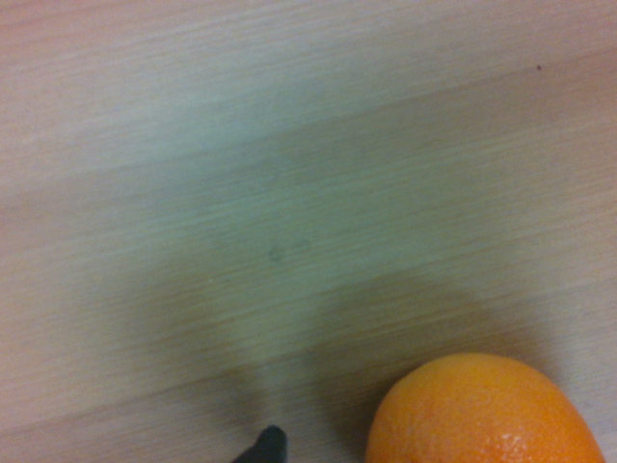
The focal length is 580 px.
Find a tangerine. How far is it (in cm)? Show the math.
Pixel: (487, 410)
Edge pixels: (378, 408), (575, 408)
Size in the image = 575 - 378 = 197 px
Actual size ≈ 3.8 cm
Depth = focal length · actual size / size in the image = 580 · 3.8 / 197 = 11.2 cm
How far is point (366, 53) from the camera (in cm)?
12.8
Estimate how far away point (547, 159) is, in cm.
13.3
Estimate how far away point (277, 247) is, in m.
0.130
